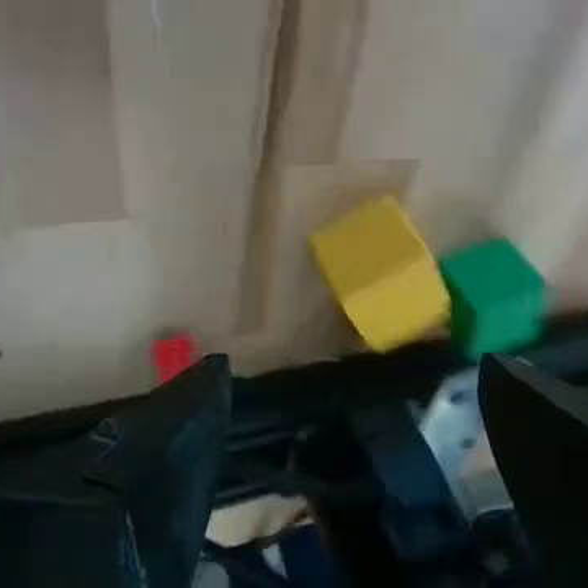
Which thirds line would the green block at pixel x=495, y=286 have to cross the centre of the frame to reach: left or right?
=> Left
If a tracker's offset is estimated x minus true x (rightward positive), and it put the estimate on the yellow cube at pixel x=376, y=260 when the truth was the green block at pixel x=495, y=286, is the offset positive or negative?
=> Negative
